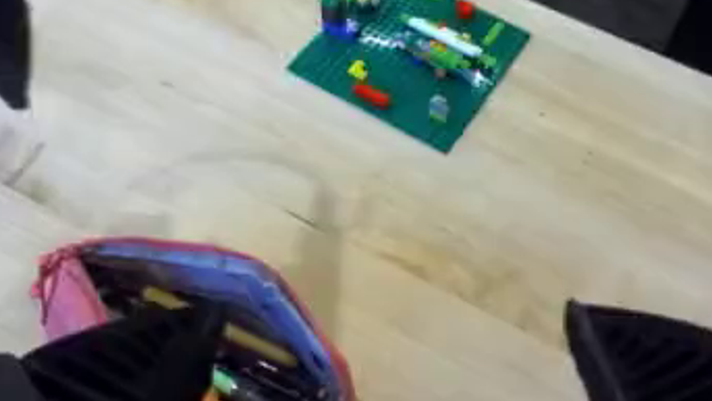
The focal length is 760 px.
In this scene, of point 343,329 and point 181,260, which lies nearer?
point 181,260

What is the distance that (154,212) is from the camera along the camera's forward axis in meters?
0.592

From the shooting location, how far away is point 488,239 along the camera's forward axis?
1.922 ft

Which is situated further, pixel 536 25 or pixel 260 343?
pixel 536 25

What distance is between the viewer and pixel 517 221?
0.596 meters

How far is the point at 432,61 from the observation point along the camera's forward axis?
65.5 centimetres

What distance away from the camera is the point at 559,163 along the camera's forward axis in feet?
2.055

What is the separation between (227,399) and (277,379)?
0.034m

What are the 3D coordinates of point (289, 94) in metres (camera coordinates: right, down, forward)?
(-0.056, -0.090, 0.658)

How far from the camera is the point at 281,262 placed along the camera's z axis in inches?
22.52

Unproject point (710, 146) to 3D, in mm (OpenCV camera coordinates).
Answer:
(303, -46, 640)

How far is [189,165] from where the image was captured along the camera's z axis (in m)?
0.616

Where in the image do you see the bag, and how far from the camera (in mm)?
(272,397), 479 mm

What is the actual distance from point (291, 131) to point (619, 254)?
0.923ft

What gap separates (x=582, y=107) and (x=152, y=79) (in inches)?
14.55

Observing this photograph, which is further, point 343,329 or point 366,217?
point 366,217

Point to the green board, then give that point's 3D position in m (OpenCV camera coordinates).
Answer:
(412, 55), at (0.050, -0.128, 0.677)

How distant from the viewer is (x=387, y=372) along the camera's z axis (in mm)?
527

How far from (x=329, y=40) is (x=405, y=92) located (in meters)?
0.088
